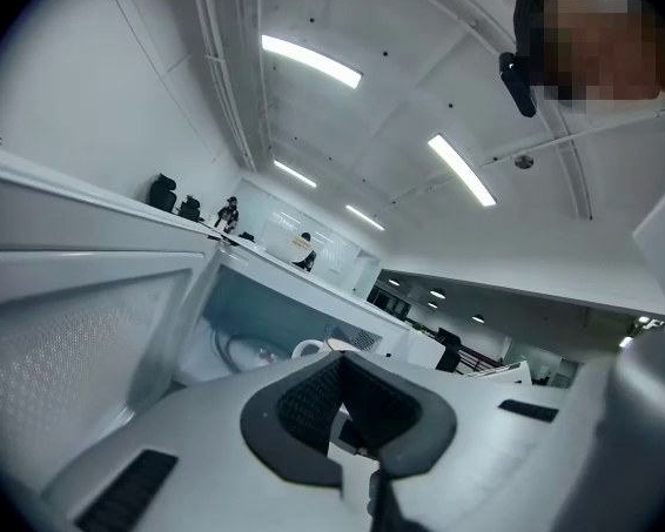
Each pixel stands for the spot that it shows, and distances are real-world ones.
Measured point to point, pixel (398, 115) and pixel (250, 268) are 11 feet apart.
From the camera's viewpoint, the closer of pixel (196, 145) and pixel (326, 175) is pixel (196, 145).
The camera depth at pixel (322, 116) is 10 feet.
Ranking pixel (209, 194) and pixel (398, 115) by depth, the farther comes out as pixel (209, 194).
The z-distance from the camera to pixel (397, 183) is 13 feet.
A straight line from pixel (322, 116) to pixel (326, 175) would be 7 feet long.
